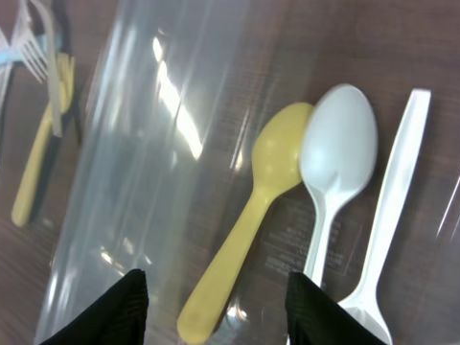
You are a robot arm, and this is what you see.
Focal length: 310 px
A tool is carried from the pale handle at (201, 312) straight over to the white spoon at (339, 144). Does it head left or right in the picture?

right

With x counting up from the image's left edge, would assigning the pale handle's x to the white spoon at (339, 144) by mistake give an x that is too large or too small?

too small

